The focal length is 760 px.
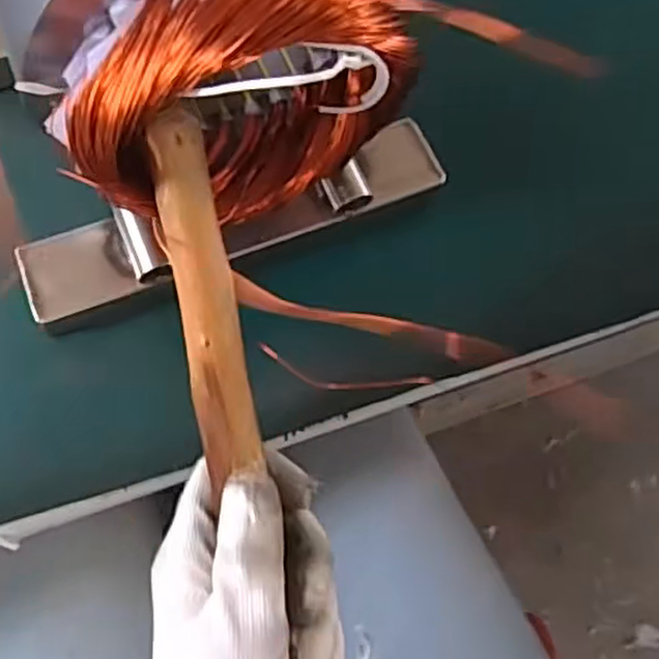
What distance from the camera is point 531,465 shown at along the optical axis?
3.526 ft

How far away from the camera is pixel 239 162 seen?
29.9 centimetres

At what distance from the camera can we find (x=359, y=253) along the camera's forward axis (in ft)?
1.305

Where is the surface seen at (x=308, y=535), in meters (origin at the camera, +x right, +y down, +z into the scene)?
(-0.011, 0.076, 0.296)

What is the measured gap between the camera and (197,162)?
10.24 inches

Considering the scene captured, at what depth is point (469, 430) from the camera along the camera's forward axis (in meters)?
1.075

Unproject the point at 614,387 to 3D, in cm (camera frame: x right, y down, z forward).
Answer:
(37.4, 7.0, 112.9)

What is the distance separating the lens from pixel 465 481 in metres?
1.079

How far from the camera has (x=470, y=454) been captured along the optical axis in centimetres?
107.6

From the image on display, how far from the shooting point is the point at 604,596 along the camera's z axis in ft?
3.496

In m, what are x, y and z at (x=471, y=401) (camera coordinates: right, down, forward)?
(0.122, 0.062, 0.739)

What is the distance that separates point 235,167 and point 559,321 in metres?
0.183

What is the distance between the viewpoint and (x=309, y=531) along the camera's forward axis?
0.976 ft

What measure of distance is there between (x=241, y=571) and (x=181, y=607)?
0.098ft
